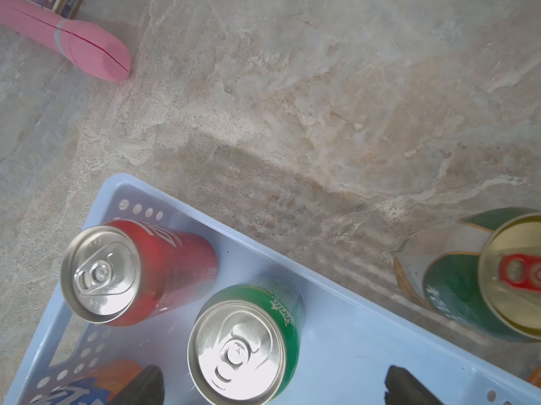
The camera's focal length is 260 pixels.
To bring the tool in line with the green Sprite can at <245, 336>, nudge it left.
